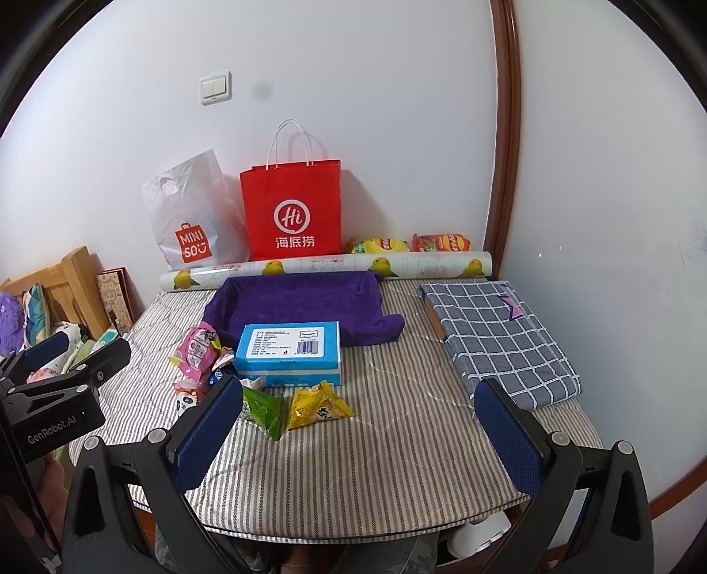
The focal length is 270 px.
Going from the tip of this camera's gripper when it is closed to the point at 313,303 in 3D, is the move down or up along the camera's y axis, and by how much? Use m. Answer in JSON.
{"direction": "up", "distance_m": 0.031}

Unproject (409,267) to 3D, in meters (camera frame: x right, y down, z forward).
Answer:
(0.120, -0.078, 0.633)

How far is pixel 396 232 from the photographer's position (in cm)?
76.6

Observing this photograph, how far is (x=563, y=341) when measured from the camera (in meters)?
0.52

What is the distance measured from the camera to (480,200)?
0.73m

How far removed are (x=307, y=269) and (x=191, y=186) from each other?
0.34 m

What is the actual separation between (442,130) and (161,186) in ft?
2.38

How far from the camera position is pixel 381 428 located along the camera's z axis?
33.3 centimetres

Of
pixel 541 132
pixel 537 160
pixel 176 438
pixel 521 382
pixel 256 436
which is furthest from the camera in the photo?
pixel 537 160

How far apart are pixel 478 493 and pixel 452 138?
0.79 meters

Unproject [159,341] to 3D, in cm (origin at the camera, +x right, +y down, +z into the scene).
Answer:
(-41.7, 8.7, 45.1)

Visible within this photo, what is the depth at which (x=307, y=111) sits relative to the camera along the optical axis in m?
0.56

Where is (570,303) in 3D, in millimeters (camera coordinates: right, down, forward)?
(490, 7, 491)

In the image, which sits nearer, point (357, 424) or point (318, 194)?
point (357, 424)

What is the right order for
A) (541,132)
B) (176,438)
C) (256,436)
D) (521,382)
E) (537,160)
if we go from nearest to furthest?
1. (176,438)
2. (256,436)
3. (521,382)
4. (541,132)
5. (537,160)

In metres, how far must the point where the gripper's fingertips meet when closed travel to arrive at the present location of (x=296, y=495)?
0.24

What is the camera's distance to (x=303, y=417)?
0.32 meters

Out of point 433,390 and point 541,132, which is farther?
point 541,132

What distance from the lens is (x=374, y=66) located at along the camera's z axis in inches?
19.71

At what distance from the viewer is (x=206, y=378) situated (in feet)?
1.07

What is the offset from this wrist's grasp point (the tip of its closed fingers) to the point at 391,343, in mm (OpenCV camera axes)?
(56, 40, 347)

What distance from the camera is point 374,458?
0.971 feet

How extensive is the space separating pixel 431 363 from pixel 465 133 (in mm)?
627

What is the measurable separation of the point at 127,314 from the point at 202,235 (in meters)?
0.54

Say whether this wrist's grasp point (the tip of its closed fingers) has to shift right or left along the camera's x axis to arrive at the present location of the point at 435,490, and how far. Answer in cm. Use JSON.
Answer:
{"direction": "right", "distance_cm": 8.8}

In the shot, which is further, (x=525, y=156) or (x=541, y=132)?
(x=525, y=156)

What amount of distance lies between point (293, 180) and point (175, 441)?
576 millimetres
